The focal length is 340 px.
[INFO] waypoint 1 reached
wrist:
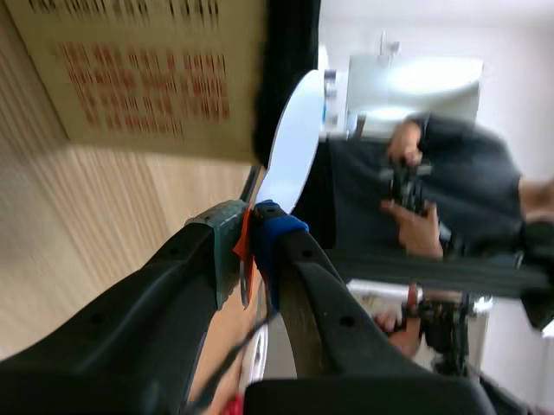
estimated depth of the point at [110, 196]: 8 inches
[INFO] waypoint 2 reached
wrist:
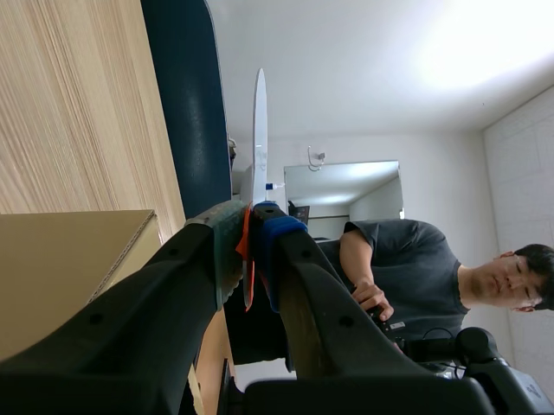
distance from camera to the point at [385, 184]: 118 inches
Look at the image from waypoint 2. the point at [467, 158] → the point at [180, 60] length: 111 inches
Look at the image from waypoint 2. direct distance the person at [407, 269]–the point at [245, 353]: 22 inches
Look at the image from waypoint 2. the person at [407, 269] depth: 41 inches
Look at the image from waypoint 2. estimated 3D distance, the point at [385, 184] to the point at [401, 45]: 60 inches
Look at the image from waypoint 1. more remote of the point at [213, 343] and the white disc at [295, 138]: the point at [213, 343]
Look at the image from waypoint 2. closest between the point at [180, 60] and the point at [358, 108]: the point at [180, 60]
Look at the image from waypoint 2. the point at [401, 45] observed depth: 64 inches
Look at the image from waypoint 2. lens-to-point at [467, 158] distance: 109 inches
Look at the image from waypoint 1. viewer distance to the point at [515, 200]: 39 inches
